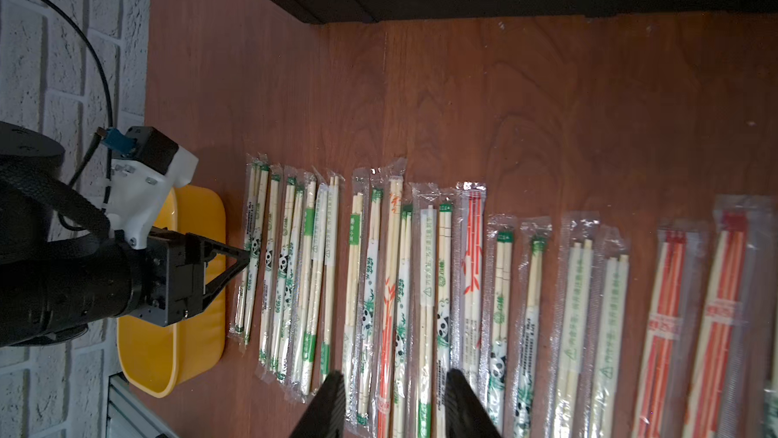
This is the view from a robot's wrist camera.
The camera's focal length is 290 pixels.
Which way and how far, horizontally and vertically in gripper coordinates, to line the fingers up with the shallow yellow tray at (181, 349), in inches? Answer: Left: 9.4 in and down: 6.5 in
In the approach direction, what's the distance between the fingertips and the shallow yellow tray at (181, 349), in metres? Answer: 0.161 m
